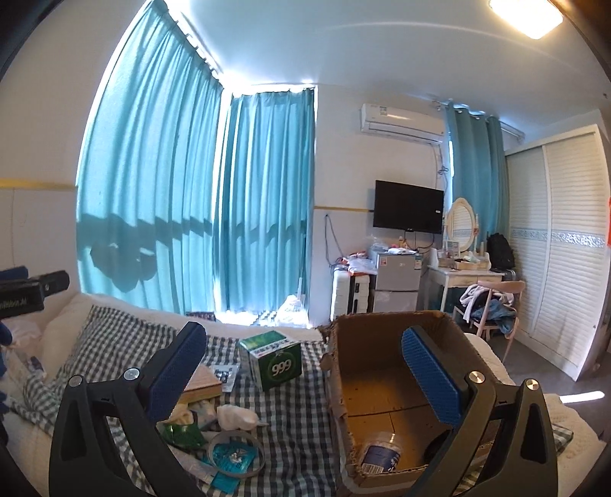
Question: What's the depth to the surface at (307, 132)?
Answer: The surface at (307, 132) sits about 2073 millimeters away.

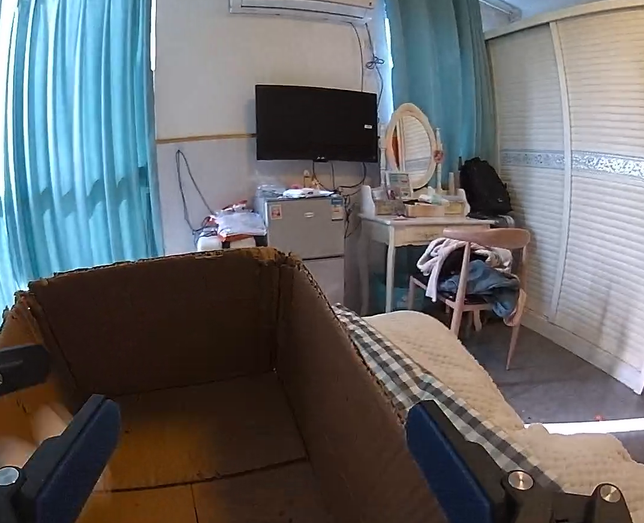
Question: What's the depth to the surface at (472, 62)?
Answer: The surface at (472, 62) sits about 2211 millimeters away.

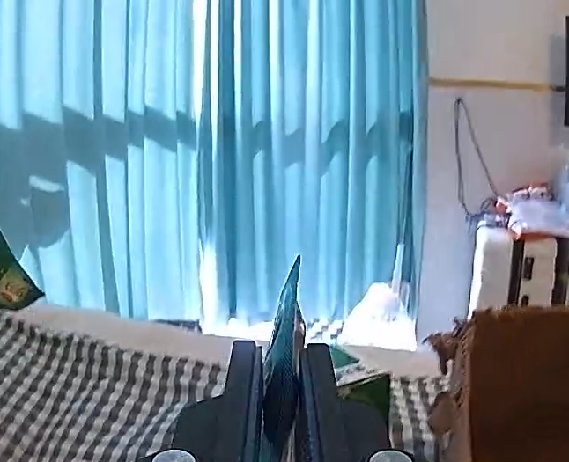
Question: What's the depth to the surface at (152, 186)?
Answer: The surface at (152, 186) sits about 1989 millimeters away.

